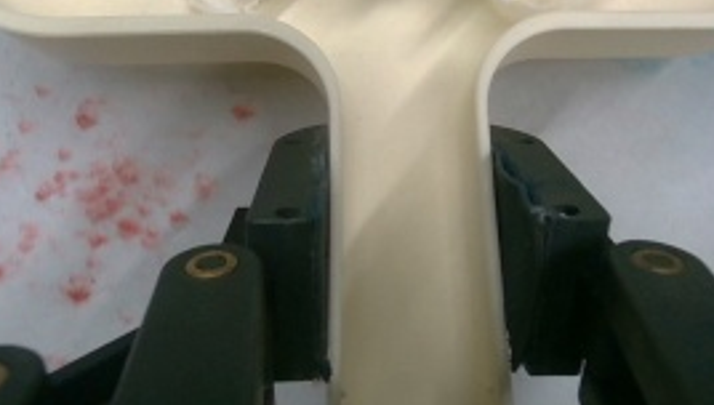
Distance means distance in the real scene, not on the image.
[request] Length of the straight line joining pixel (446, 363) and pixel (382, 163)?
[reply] The estimated distance from pixel (382, 163) to pixel (446, 363) is 3.7 centimetres.
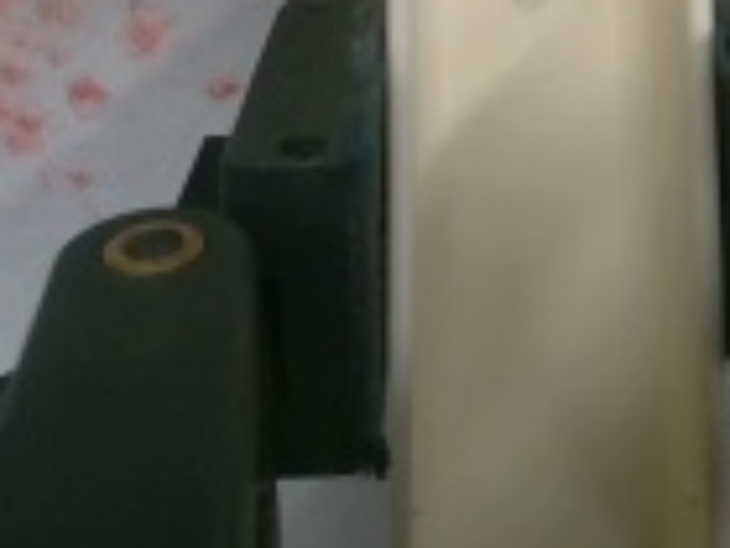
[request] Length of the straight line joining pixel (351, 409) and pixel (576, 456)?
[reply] The estimated distance from pixel (576, 456) to pixel (351, 409) is 3.0 centimetres.
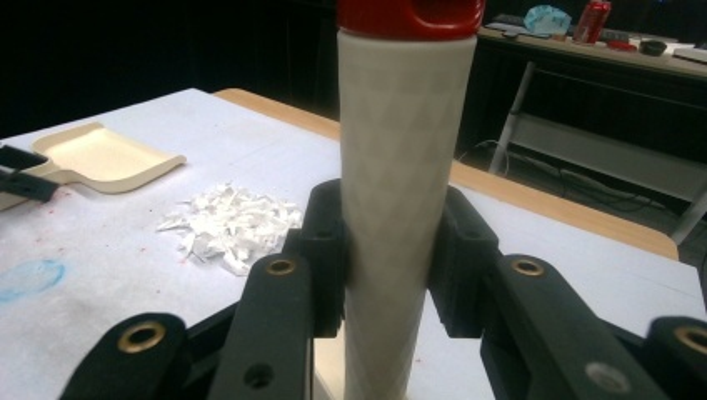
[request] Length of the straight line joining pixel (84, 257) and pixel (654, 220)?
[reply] The estimated distance from pixel (654, 220) to pixel (84, 257) is 204.3 centimetres.
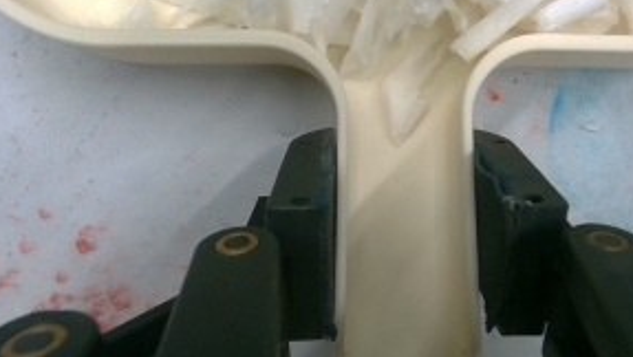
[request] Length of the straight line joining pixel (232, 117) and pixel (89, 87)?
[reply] The estimated distance from pixel (89, 87) to pixel (232, 117) is 3.3 centimetres.
